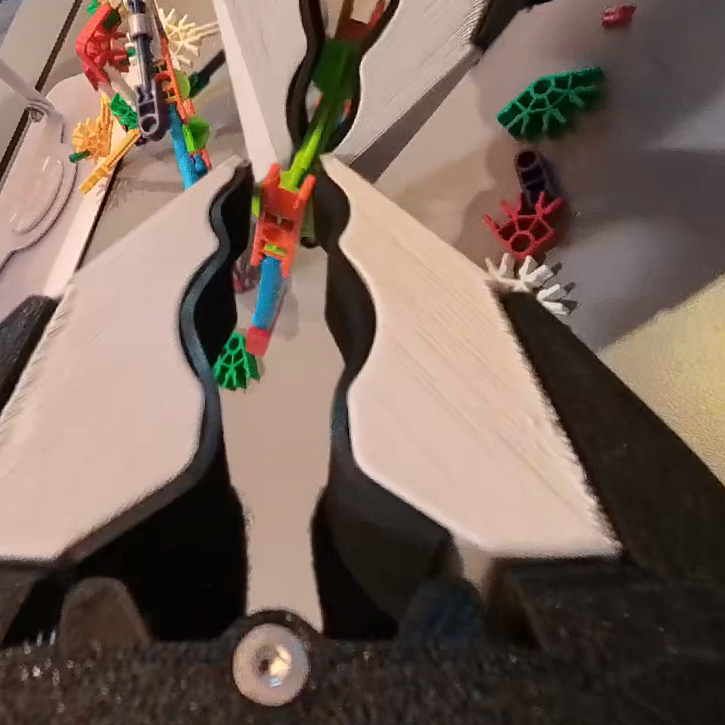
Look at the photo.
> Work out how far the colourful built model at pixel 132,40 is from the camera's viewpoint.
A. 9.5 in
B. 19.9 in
A
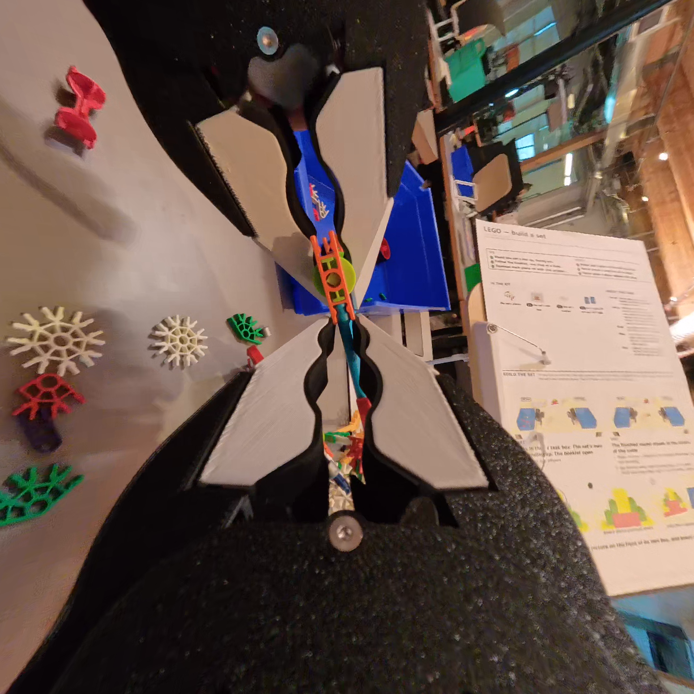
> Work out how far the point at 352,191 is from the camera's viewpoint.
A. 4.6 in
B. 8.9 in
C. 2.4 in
A
